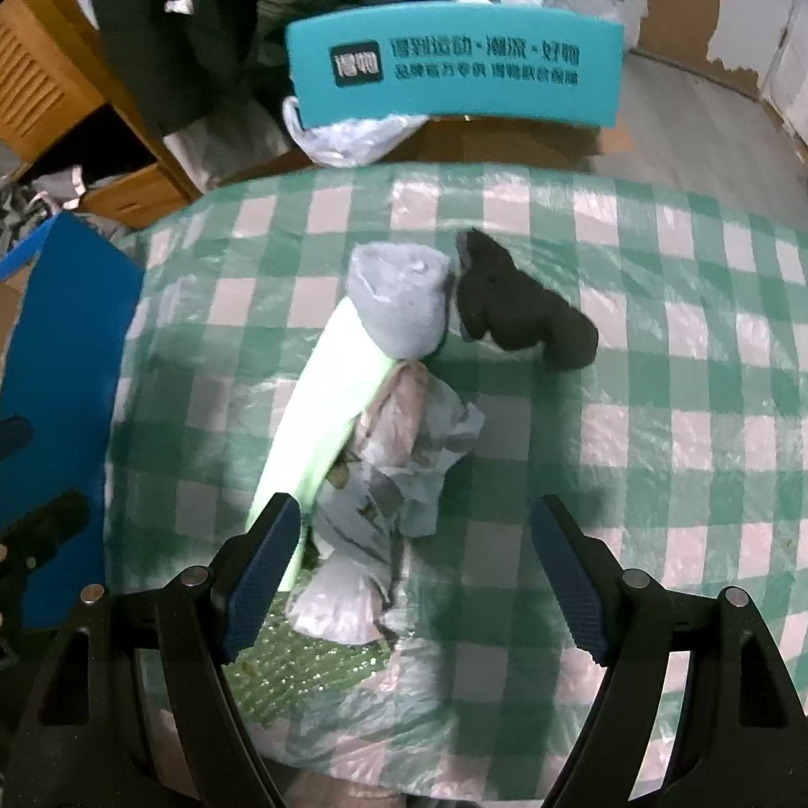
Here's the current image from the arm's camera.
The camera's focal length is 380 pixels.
Prompt: Which direction, right or left in the image, do you nudge the black sock at (519, 311) to move it nearer the pale green packet at (332, 411)?
Response: left

Prompt: Which horizontal direction in the camera image points from the black sock at (519, 311) toward the pale green packet at (332, 411): left or right?
Response: left

